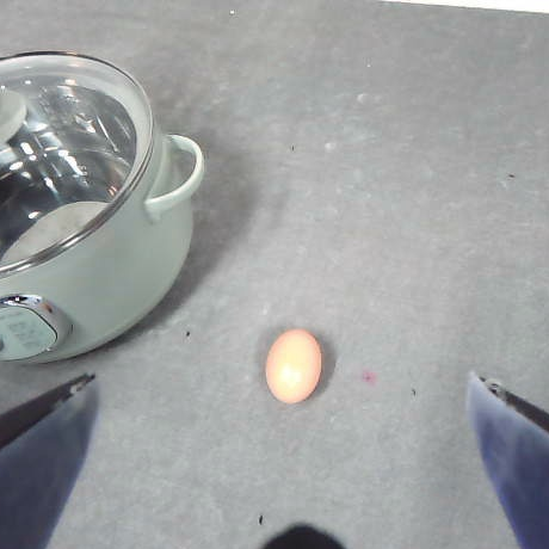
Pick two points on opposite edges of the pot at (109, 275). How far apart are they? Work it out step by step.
Real size: about 25.5 cm
Edge pixels: (54, 51), (54, 361)
Size in the image = 361 - 51 = 310 px
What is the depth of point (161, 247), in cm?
42.3
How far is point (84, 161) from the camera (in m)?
0.501
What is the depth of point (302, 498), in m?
0.385
